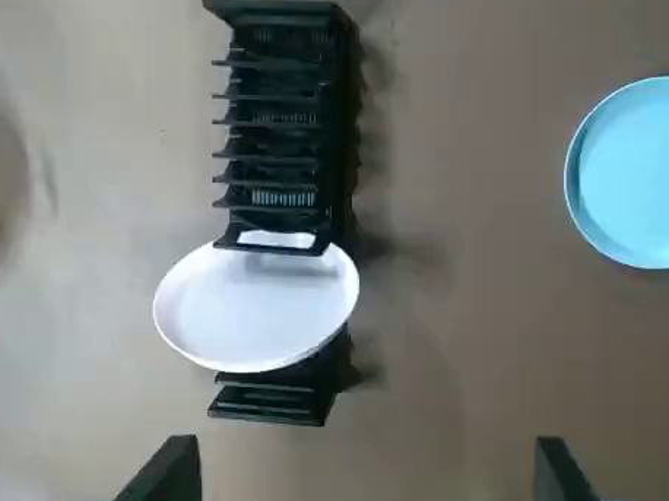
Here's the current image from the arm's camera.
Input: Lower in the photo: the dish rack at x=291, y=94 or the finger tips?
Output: The finger tips are lower in the photo.
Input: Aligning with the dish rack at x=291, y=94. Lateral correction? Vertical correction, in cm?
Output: It needs 9.8 centimeters left and 15.1 centimeters up.
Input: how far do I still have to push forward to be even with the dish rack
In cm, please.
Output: The dish rack: 40.2 centimeters.
